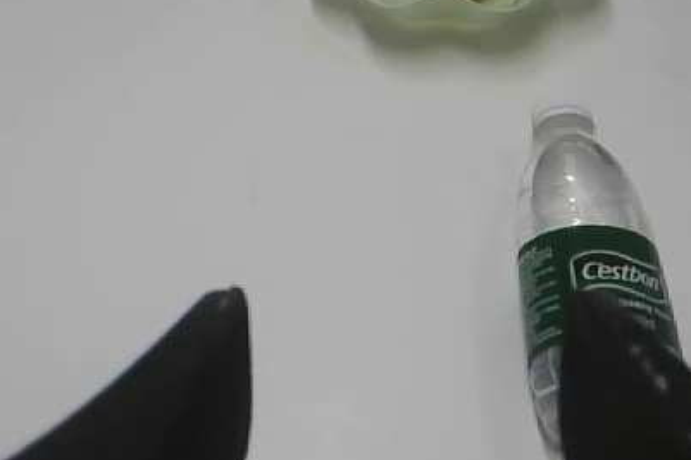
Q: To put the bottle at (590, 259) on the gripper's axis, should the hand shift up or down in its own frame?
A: down
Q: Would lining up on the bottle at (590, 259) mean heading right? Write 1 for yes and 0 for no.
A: 1
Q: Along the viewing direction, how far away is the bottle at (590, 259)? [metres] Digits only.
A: 0.354
